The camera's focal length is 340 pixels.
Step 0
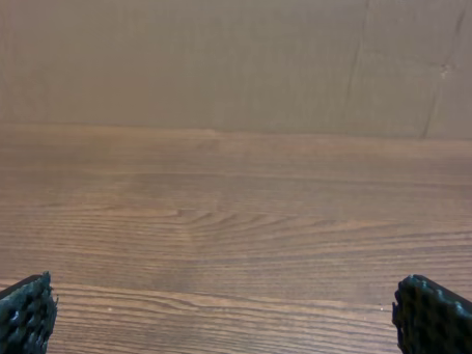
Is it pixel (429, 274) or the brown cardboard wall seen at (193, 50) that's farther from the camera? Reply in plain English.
The brown cardboard wall seen at (193, 50) lies farther out.
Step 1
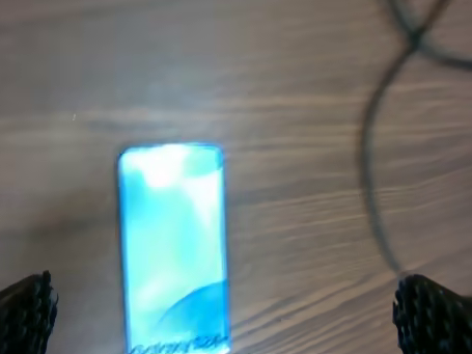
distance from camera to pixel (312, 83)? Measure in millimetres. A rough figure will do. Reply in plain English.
About 285 millimetres from the camera.
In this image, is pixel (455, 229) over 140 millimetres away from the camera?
yep
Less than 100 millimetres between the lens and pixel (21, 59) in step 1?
nope
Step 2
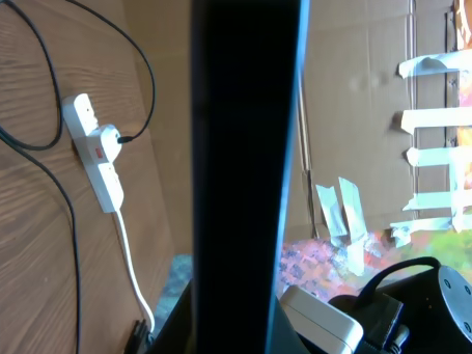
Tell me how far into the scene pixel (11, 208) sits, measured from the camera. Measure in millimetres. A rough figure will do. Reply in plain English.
Roughly 351 millimetres.
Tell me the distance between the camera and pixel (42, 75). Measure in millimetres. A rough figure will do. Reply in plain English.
Approximately 447 millimetres.
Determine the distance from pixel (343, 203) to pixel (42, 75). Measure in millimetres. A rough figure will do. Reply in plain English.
Best guess: 875 millimetres.
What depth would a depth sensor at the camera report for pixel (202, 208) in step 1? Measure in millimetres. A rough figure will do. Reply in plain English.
Depth: 249 millimetres.
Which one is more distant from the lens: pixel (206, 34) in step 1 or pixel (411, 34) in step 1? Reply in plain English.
Pixel (411, 34) in step 1 is the more distant one.
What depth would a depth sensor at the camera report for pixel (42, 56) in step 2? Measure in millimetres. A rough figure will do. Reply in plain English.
Depth: 453 millimetres.
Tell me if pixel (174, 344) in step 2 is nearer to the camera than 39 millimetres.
nope
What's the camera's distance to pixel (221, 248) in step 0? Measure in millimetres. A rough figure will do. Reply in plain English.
It's roughly 353 millimetres from the lens.
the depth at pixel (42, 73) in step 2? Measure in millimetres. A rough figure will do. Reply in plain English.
It's roughly 445 millimetres from the lens.
